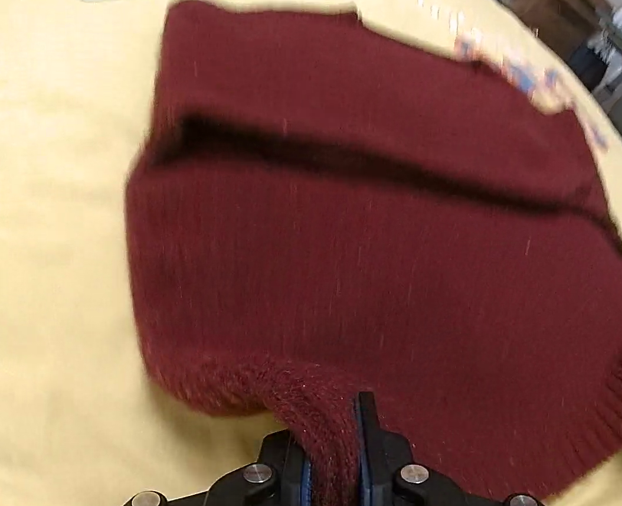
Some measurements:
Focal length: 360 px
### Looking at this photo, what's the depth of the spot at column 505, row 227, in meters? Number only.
0.206

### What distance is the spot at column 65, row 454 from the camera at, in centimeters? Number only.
12.5

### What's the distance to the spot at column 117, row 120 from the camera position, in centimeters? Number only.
22.0

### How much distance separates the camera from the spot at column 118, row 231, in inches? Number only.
7.3

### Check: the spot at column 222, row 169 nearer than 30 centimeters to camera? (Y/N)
Y

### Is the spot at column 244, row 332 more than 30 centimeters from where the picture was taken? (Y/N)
N

